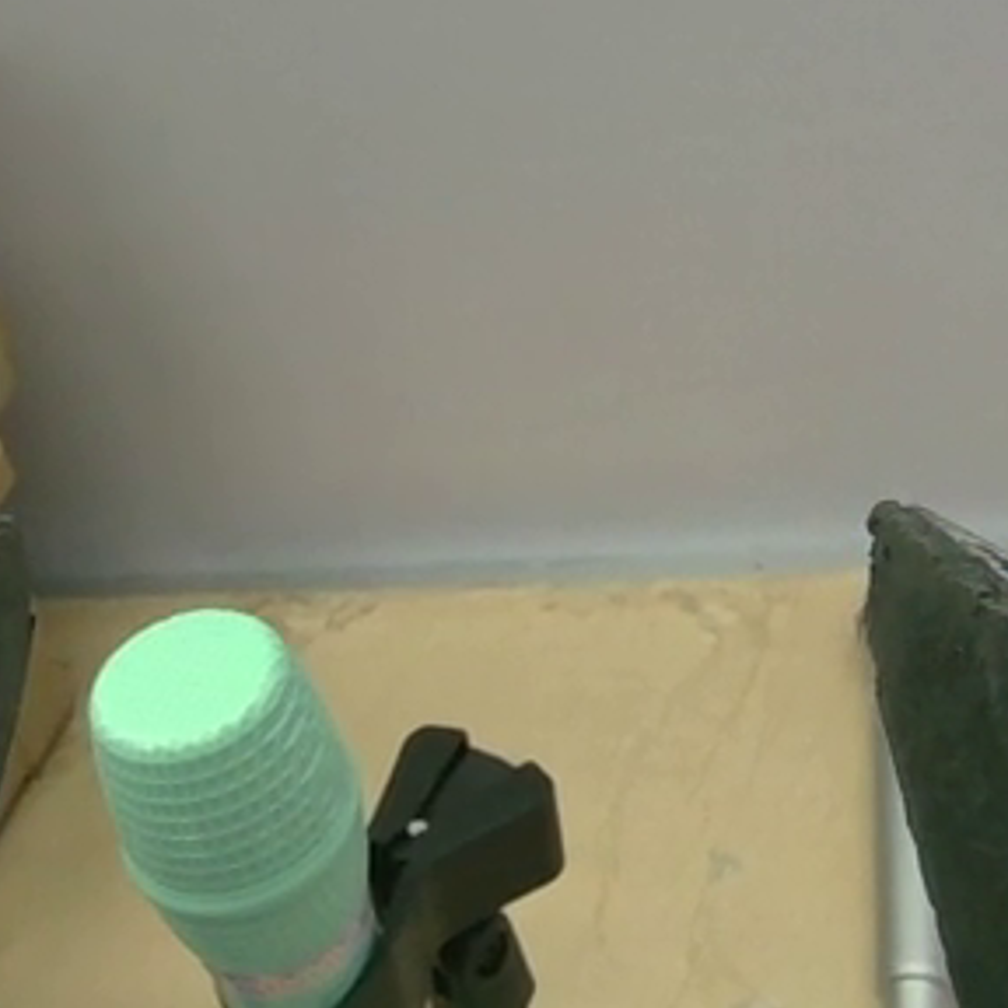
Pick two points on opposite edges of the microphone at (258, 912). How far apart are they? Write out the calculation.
Actual size ≈ 3.5 cm
Opposite edges: (181, 937), (368, 879)
Size in the image = √((368 - 181)² + (937 - 879)²) = 196 px
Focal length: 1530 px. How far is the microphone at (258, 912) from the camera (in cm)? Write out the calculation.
Depth = focal length · actual size / size in the image = 1530 · 3.5 / 196 = 27.3 cm
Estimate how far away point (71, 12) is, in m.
0.683
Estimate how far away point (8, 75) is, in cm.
70.9
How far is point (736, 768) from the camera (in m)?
0.692
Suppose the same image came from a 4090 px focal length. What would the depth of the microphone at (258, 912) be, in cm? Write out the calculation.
Depth = focal length · actual size / size in the image = 4090 · 3.5 / 196 = 73.0 cm
